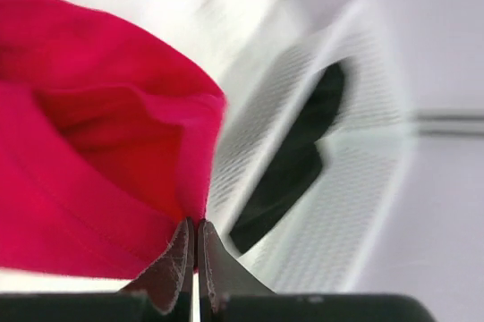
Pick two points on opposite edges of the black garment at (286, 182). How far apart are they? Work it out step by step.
True size ≈ 22.1 cm
Opposite edges: (247, 250), (345, 83)
Size in the image = √((345 - 247)² + (250 - 83)²) = 194 px
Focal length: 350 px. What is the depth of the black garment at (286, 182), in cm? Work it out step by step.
Distance = focal length × true size / size in the image = 350 × 22.1 / 194 = 39.9 cm
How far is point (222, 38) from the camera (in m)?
0.390
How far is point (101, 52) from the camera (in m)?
0.212
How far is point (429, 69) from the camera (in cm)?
43.2
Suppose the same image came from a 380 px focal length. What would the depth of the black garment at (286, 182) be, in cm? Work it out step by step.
Distance = focal length × true size / size in the image = 380 × 22.1 / 194 = 43.3 cm
